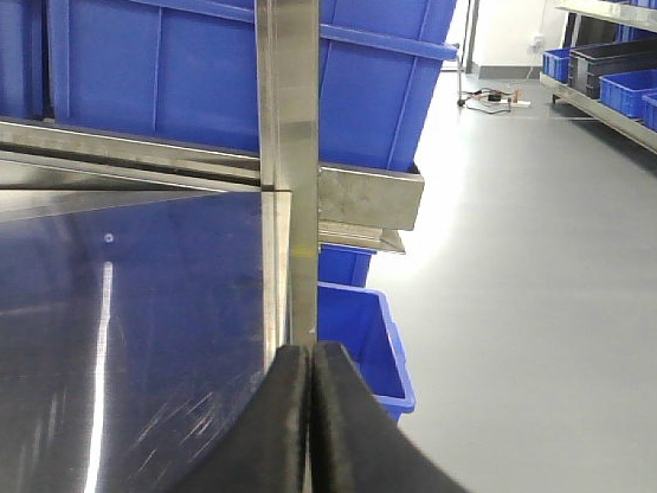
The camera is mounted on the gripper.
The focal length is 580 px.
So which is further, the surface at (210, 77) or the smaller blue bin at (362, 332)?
the smaller blue bin at (362, 332)
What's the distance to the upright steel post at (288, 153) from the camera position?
about 0.630m
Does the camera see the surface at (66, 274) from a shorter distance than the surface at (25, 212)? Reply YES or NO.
YES
